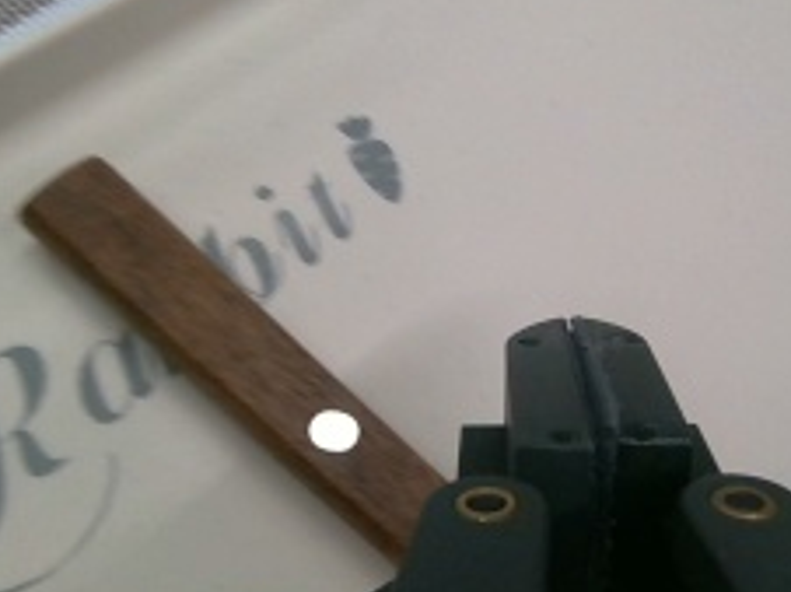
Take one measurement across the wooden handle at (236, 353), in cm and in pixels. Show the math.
True size ≈ 1.4 cm
Endpoints: (206, 387), (270, 318)
Apparent size = √((270 − 206)² + (387 − 318)²) = 94 px
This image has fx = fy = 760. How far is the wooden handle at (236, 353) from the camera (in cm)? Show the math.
Depth = focal length × true size ÷ apparent size = 760 × 1.4 ÷ 94 = 11.3 cm
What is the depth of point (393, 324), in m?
0.13
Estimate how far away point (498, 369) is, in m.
0.13
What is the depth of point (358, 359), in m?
0.13
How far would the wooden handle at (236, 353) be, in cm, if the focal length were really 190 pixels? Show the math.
Depth = focal length × true size ÷ apparent size = 190 × 1.4 ÷ 94 = 2.8 cm
